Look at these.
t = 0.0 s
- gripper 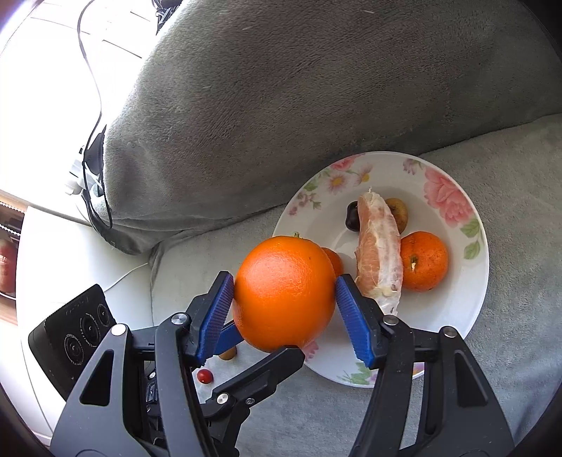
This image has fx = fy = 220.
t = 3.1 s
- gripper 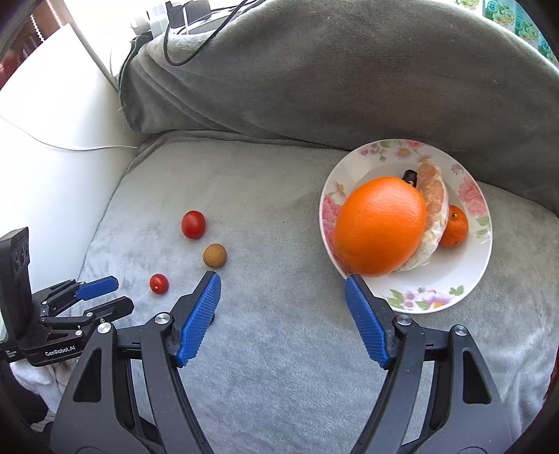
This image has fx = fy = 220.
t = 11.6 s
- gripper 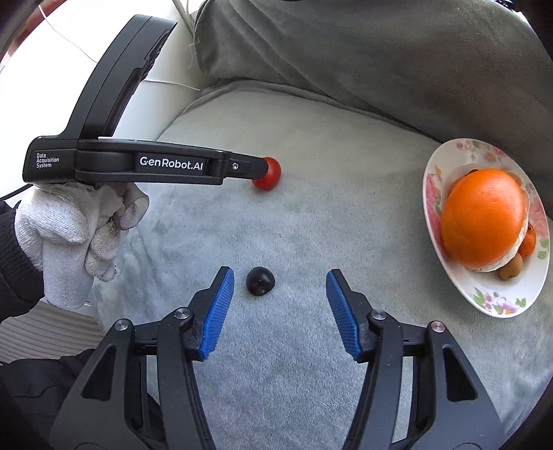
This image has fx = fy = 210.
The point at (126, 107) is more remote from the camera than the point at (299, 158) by 4.8 cm.
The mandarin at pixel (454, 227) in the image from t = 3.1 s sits 14.0 cm from the camera.
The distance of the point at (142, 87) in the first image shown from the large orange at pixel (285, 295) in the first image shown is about 14.5 cm.
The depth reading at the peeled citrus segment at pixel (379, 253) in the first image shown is 11.2 cm.
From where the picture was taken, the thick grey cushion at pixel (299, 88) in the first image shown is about 10.3 cm away.
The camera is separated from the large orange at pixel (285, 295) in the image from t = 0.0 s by 10.7 cm.
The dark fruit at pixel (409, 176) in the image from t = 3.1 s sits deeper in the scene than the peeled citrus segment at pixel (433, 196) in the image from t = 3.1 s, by 4.8 cm.
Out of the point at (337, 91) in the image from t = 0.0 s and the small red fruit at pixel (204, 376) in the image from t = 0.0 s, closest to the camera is the point at (337, 91) in the image from t = 0.0 s.
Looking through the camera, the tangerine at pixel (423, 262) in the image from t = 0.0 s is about 10.9 cm away.
